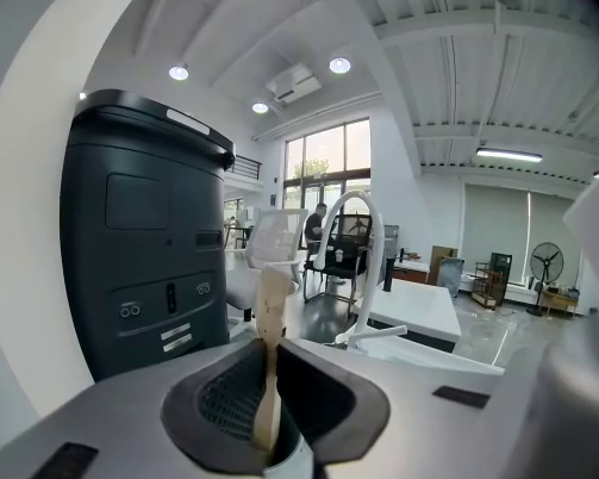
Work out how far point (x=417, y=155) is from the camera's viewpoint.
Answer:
3.04 m.
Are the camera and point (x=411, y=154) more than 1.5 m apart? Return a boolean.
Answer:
True
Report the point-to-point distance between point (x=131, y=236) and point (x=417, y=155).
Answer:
4.10 m.
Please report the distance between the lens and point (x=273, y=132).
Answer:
6.07 m.
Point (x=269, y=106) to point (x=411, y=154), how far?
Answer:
4.72 m.
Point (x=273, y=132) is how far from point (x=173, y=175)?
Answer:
6.85 m.
